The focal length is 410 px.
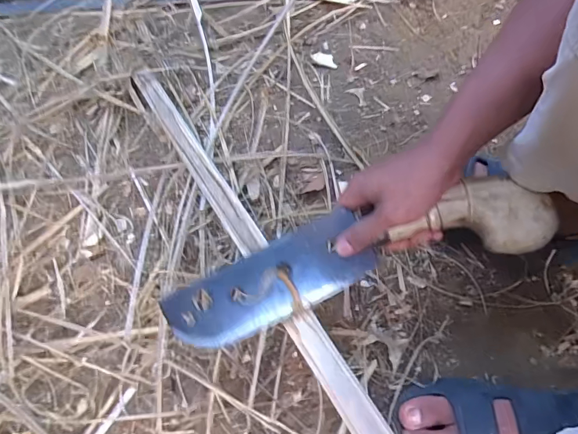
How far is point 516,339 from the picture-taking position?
469 millimetres

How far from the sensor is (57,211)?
558mm

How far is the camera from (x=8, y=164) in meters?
0.584

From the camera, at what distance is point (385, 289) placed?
0.499 meters

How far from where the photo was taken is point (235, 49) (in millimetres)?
668

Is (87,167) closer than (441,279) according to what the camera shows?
No

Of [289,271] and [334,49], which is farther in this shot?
[334,49]

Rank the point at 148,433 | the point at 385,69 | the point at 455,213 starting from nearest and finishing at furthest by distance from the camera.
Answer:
the point at 455,213, the point at 148,433, the point at 385,69

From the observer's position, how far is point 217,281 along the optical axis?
40.6 cm

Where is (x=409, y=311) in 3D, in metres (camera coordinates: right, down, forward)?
(0.145, 0.114, 0.490)

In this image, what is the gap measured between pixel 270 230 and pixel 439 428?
29.1 cm

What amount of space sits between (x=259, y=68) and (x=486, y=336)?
1.635 feet

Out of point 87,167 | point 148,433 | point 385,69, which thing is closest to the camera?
point 148,433

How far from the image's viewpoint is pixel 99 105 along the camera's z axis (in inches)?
23.91

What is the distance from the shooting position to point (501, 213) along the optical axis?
0.364m

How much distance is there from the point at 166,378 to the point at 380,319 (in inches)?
10.26

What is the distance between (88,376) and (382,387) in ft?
1.135

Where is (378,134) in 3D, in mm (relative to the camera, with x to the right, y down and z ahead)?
(129, -119, 589)

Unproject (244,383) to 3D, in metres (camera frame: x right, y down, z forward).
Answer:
(-0.051, 0.191, 0.464)

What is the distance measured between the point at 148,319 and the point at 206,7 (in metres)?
0.544

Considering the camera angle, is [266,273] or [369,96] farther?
[369,96]

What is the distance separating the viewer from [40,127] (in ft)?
1.967

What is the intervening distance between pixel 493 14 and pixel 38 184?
2.523ft
